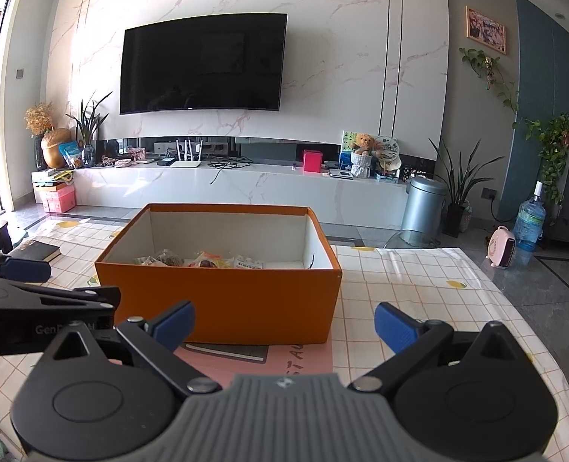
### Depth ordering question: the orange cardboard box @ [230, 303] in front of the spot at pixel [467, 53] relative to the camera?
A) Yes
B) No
A)

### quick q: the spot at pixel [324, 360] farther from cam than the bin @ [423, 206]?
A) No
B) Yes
A)

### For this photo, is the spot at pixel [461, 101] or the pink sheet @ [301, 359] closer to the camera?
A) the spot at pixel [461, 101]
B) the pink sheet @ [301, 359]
B)

